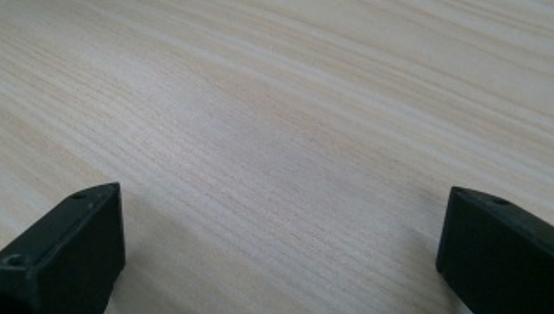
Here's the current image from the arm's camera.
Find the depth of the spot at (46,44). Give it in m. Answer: About 0.14 metres.
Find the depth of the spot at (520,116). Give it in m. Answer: About 0.14 metres.
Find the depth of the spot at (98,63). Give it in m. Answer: About 0.13 metres.
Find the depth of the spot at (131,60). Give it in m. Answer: About 0.14 metres.
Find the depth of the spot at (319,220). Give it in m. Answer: About 0.11 metres.
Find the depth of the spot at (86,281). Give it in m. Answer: About 0.06 metres.
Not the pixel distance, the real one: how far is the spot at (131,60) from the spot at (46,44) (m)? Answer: About 0.03 metres.
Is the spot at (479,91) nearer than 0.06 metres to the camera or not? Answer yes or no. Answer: No.
